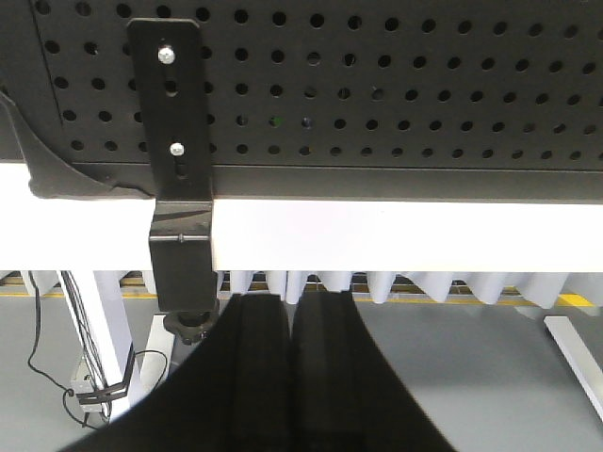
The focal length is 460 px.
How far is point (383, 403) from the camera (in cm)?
7.2
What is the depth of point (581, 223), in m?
0.266
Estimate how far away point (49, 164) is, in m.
0.238
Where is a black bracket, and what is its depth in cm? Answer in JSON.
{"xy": [164, 44], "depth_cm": 20.5}
